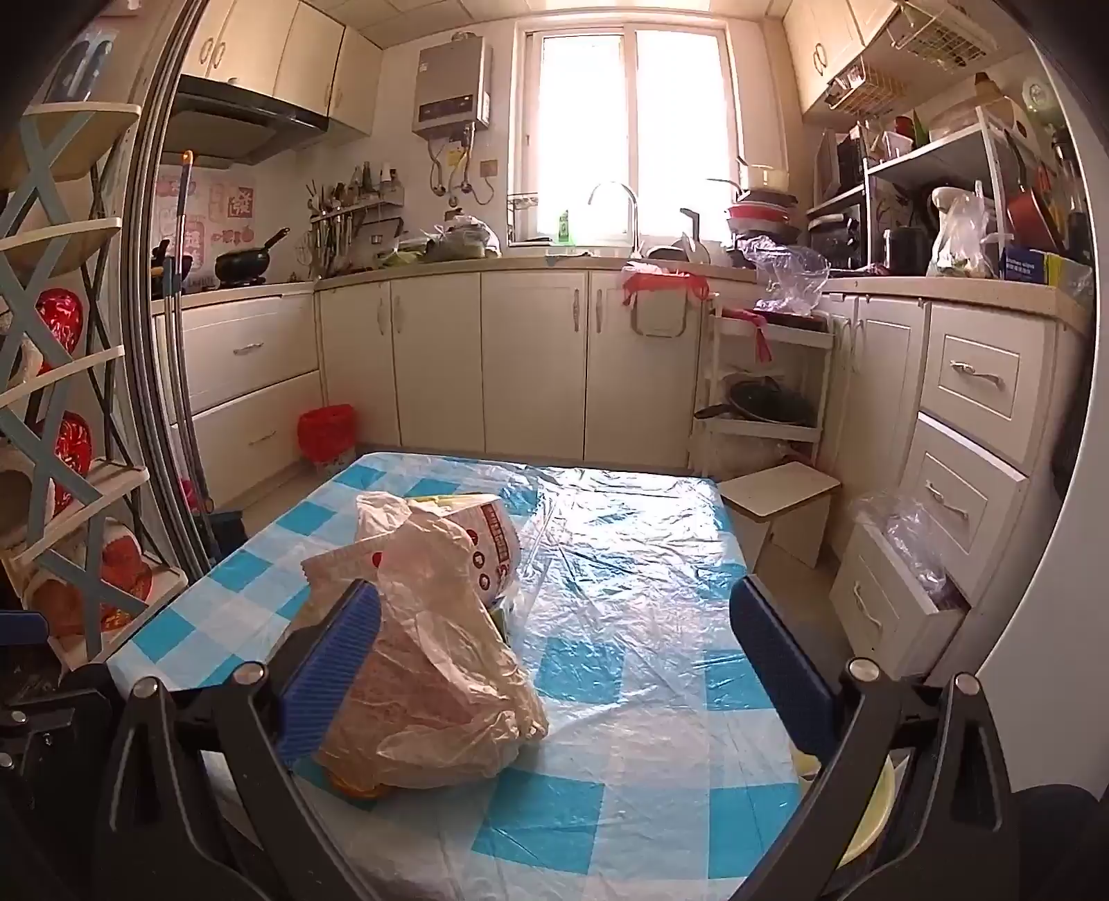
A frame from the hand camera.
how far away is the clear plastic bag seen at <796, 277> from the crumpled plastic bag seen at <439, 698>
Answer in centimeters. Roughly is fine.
roughly 117 cm

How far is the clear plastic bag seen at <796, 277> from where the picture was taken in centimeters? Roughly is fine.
roughly 91 cm

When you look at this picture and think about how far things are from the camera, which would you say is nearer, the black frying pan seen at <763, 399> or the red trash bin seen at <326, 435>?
the black frying pan

